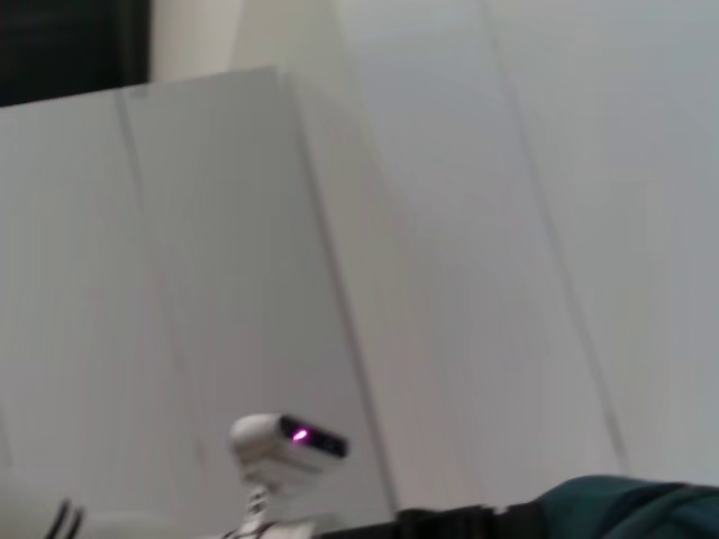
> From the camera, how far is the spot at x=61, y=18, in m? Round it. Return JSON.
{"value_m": 3.9}
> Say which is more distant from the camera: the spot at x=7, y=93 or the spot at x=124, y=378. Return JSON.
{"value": "spot at x=7, y=93"}
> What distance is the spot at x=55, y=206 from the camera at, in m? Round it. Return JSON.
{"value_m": 1.5}
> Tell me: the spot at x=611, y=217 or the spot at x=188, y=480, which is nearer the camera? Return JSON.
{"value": "spot at x=611, y=217"}
